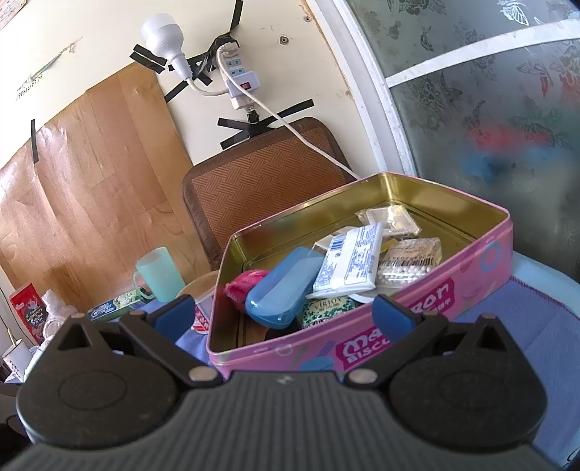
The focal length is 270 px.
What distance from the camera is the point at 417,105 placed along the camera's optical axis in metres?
0.448

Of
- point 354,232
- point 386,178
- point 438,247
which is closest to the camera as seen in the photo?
point 438,247

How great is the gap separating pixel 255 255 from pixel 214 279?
12.7 cm

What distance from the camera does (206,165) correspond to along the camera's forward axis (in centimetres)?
55.5

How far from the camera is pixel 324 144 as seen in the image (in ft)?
1.881

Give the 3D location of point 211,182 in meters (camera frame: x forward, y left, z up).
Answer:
(0.554, 0.152, 0.104)

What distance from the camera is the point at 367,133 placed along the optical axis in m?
0.605

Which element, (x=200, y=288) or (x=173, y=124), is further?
(x=173, y=124)

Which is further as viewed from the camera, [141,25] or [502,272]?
[141,25]

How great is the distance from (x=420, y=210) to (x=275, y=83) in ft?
1.371

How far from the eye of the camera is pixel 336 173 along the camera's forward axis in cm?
58.5

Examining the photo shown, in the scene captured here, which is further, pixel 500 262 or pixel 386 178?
pixel 386 178

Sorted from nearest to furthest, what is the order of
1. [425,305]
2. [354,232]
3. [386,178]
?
[425,305]
[354,232]
[386,178]

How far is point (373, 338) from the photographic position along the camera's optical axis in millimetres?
185

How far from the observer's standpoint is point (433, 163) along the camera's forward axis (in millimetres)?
493

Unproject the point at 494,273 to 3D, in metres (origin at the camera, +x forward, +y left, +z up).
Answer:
(0.185, -0.190, -0.038)

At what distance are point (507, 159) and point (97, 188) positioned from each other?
0.822 metres

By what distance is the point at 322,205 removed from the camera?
46.2 centimetres

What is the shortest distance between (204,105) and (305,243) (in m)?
0.376

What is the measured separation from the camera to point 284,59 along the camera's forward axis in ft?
1.761

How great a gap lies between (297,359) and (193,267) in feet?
1.560

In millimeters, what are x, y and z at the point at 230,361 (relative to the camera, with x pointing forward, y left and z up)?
(183, 39, -97)

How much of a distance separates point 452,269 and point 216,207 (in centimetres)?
48.0
